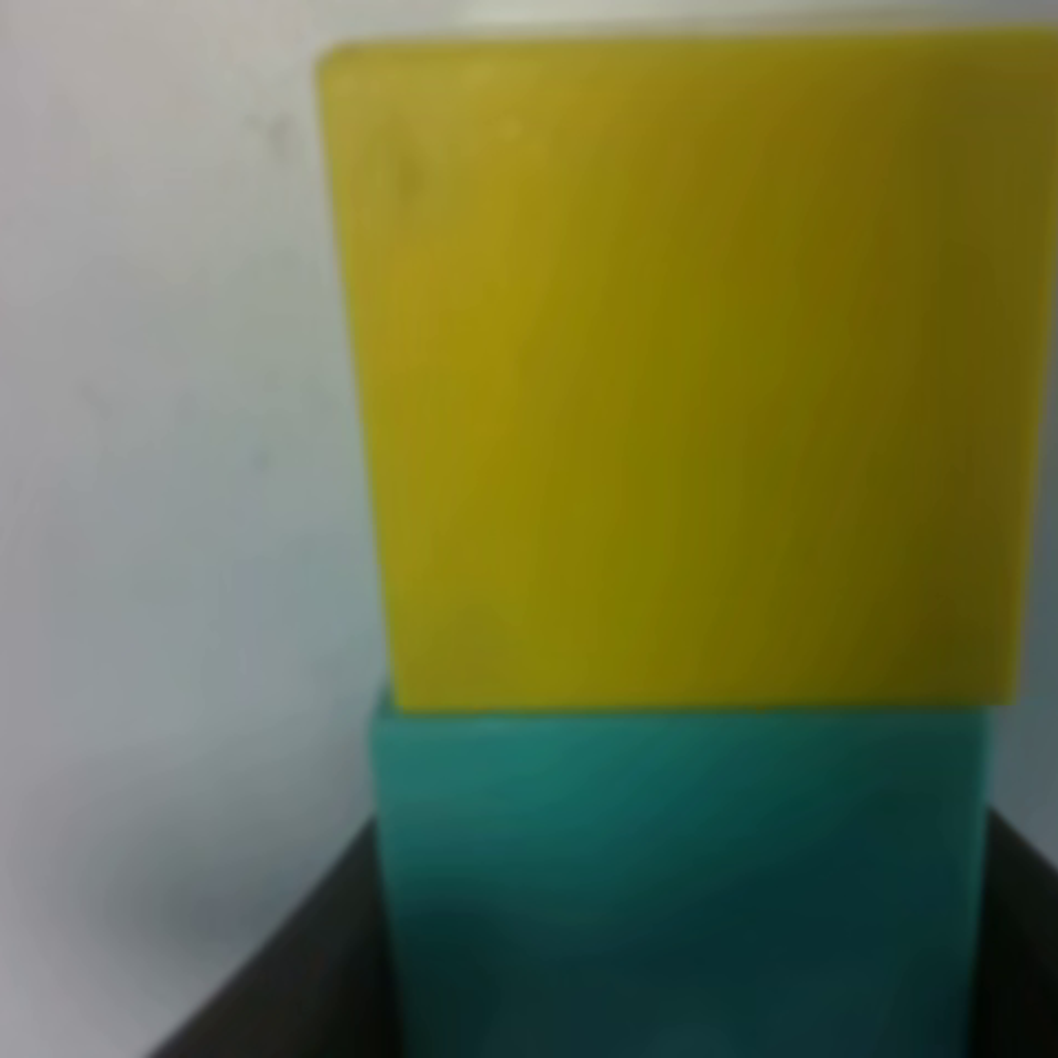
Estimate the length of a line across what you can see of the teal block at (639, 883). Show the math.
Physical size: about 4.3 cm
Edge pixels: (382, 883), (979, 883)
Size in pixels = 979 - 382 = 597 px
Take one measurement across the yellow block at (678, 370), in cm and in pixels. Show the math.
Physical size: about 4.2 cm
Edge pixels: (361, 377), (1044, 364)
Size in pixels = sqrt((1044 - 361)^2 + (377 - 364)^2) = 683 px
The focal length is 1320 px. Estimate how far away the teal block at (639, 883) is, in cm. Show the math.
Depth = focal length * physical size / size in pixels = 1320 * 4.3 / 597 = 9.5 cm
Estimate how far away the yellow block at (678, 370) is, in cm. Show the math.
Depth = focal length * physical size / size in pixels = 1320 * 4.2 / 683 = 8.1 cm
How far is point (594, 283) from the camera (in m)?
0.080
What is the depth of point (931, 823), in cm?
9.4
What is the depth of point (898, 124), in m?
0.076
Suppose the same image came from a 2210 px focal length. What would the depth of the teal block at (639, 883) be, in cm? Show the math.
Depth = focal length * physical size / size in pixels = 2210 * 4.3 / 597 = 15.9 cm
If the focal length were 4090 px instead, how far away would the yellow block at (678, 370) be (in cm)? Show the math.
Depth = focal length * physical size / size in pixels = 4090 * 4.2 / 683 = 25.2 cm
